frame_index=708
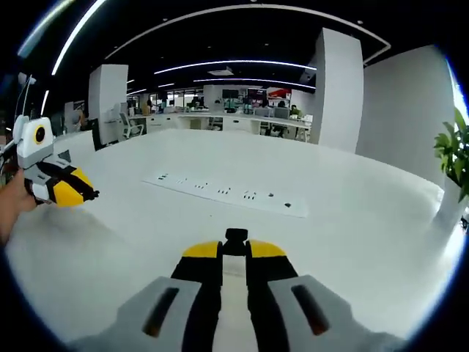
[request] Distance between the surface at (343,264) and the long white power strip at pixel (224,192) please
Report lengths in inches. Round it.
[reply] They're about 9 inches apart.
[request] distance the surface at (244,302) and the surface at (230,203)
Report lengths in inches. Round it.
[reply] approx 6 inches
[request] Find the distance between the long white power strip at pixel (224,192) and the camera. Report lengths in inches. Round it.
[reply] The camera is 11 inches from the long white power strip at pixel (224,192).
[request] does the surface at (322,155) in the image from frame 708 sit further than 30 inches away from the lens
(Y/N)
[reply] N
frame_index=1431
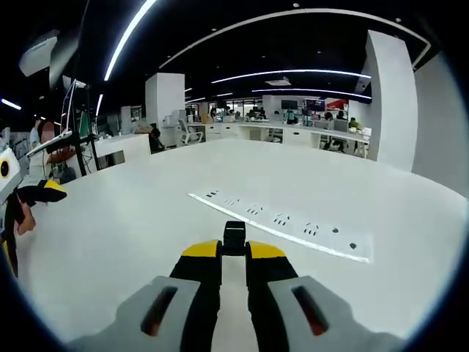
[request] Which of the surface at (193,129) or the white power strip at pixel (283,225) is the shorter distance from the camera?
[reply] The white power strip at pixel (283,225) sits closer.
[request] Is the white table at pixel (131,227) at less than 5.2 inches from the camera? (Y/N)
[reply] N
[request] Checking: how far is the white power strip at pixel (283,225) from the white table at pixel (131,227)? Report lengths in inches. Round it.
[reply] Close to 9 inches.
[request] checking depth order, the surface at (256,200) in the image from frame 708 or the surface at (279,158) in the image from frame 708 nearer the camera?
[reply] The surface at (256,200) in the image from frame 708 is in front.
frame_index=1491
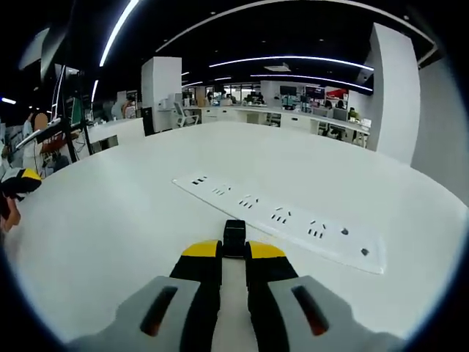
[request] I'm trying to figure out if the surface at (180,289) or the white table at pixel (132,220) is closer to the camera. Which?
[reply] The surface at (180,289) is the nearer one.
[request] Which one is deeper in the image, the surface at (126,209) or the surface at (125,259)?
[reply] That would be the surface at (126,209).
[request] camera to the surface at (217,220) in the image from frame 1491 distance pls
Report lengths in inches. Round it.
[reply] Around 7 inches.
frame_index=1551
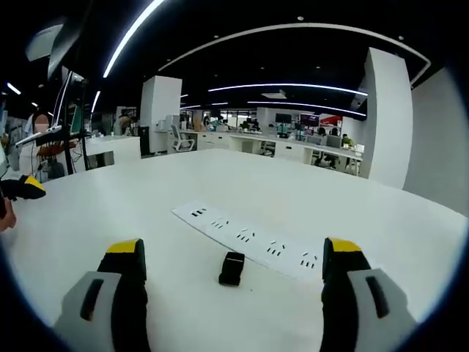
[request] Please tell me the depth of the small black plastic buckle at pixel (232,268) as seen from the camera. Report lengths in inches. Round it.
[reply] Around 5 inches.
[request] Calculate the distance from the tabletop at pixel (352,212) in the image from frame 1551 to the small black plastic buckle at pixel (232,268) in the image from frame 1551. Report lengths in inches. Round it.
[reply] It comes to 11 inches.
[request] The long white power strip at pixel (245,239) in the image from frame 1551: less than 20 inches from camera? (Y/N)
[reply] Y
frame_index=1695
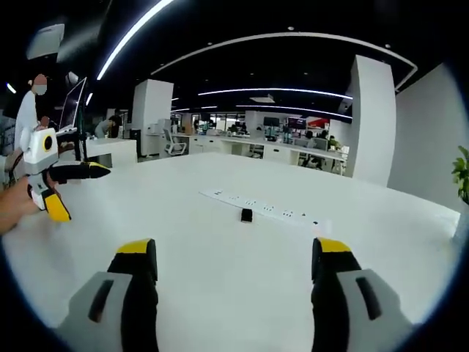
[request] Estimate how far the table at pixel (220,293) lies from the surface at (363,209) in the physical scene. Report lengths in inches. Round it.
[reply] The distance is about 17 inches.
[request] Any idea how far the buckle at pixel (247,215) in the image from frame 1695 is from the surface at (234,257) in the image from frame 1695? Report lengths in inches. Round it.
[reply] Roughly 4 inches.
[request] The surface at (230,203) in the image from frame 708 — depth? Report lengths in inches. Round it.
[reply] Roughly 9 inches.
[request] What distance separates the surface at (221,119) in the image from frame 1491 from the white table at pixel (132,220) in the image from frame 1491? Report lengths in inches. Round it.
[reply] That's roughly 107 inches.
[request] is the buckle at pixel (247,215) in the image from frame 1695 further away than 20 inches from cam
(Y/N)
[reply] N
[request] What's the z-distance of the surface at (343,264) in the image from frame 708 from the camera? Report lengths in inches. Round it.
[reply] 5 inches.
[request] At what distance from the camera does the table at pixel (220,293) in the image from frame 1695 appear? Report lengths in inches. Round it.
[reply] Looks like 5 inches.
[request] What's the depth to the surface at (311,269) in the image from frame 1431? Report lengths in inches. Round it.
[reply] It's 5 inches away.
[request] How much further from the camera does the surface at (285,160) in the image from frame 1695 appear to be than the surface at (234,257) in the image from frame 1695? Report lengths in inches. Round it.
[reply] 80 inches more distance.
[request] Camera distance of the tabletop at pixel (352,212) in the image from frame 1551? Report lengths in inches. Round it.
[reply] Depth: 10 inches.
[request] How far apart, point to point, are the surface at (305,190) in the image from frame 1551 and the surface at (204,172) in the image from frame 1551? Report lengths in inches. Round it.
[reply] I get 12 inches.
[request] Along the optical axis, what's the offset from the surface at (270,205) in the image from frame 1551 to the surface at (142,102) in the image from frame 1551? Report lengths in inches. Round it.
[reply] The gap is 153 inches.
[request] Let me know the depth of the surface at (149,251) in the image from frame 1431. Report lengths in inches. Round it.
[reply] About 6 inches from the camera.
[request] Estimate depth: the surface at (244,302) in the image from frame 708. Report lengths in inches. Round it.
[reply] Depth: 4 inches.
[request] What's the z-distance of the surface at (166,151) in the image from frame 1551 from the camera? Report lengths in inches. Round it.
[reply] Maybe 170 inches.
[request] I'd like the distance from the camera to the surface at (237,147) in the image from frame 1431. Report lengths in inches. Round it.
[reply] It's 28 inches away.
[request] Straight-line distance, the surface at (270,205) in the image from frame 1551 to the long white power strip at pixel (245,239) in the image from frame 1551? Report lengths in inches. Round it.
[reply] Just about 5 inches.
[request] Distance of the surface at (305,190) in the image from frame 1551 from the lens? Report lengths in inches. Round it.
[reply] The depth is 15 inches.
